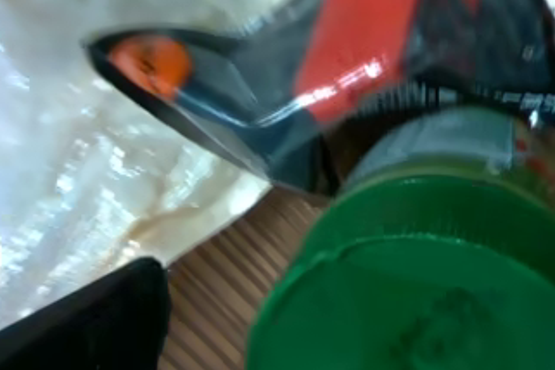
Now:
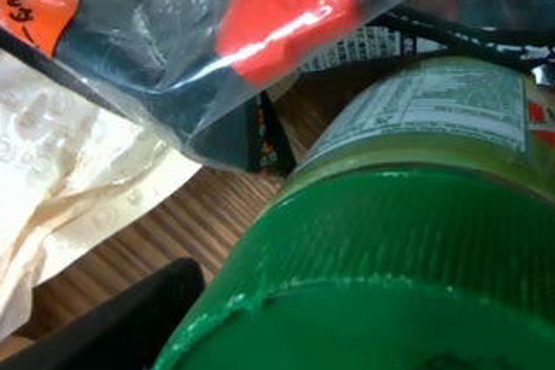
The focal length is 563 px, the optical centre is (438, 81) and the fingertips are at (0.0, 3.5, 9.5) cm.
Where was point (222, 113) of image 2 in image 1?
[296, 143]
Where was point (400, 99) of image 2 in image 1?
[420, 135]
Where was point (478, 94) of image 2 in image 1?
[479, 130]
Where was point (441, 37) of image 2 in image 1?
[459, 87]
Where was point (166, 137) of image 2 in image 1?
[253, 161]
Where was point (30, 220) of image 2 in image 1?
[127, 234]
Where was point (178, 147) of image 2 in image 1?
[262, 168]
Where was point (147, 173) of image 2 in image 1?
[220, 199]
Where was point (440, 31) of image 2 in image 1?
[458, 84]
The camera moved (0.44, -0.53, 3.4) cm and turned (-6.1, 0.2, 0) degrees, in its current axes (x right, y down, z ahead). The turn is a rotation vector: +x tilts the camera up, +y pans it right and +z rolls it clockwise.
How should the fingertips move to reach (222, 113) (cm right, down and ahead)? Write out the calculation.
In image 1: (296, 143)
Lens distortion: small
Without the rotation = (296, 143) rotated by (6.1, -0.2, 0) degrees = (295, 83)
Parallax in x = 295 − 222 = 73 px
Pixels from centre = 295 − 438 = -143 px
Depth = (focal length × move right − pixels from centre × move ahead) / parallax = (563 × 0.44 − (-143) × 3.4) / 73 = (247.72 − (-486.2)) / 73 = 733.92 / 73 = 10.1 cm
Right of the camera = (x − centre x) × depth / focal length = (222 − 438) × 10.1 / 563 = -3.9 cm
Down from the camera = (y − centre y) × depth / focal length = (113 − 81) × 10.1 / 563 = 0.6 cm
From the fingertips = (right, down, depth) − fingertips = (-3.9, 0.6, 10.1) − (0.0, 3.5, 9.5) = (-3.9, -2.9, 0.6) cm
Between the fingers? no
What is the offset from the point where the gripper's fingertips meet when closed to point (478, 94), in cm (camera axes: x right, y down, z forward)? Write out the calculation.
In image 1: (479, 130)
Lens distortion: small
Without the rotation = (479, 130) rotated by (6.1, -0.2, 0) degrees = (477, 70)
Parallax in y = 70 − 94 = -24 px
Pixels from centre = 70 − 81 = -11 px
Depth = (focal length × move down − pixels from centre × move ahead) / parallax = (563 × (-0.53) − (-11) × 3.4) / (-24) = (-298.39 − (-37.4)) / (-24) = -260.99 / (-24) = 10.9 cm
Right of the camera = (x − centre x) × depth / focal length = (478 − 438) × 10.9 / 563 = 0.8 cm
Down from the camera = (y − centre y) × depth / focal length = (94 − 81) × 10.9 / 563 = 0.3 cm
From the fingertips = (right, down, depth) − fingertips = (0.8, 0.3, 10.9) − (0.0, 3.5, 9.5) = (0.8, -3.2, 1.4) cm
Between the fingers? no
